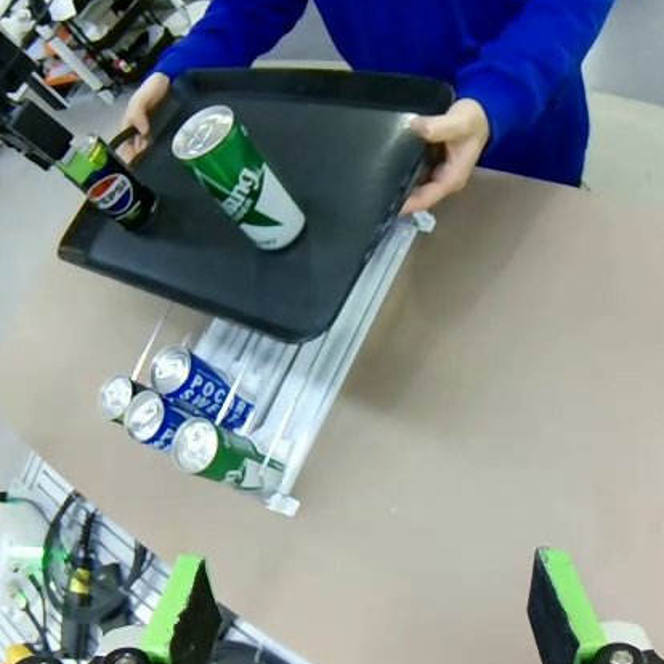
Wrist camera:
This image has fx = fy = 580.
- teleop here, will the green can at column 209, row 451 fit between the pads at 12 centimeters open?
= Yes
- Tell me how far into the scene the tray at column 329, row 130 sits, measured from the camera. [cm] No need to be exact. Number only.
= 54
